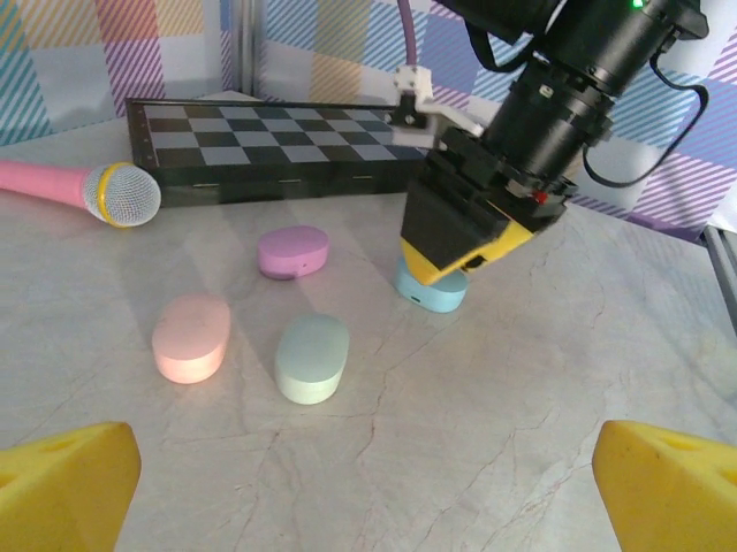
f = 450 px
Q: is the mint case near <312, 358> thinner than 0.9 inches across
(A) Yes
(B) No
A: (B)
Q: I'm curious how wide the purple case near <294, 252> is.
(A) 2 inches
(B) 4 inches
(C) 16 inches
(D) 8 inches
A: (A)
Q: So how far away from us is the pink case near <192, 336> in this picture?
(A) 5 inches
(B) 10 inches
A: (B)
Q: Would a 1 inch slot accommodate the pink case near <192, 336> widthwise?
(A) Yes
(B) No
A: (B)
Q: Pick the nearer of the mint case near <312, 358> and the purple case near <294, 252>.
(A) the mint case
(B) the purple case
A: (A)
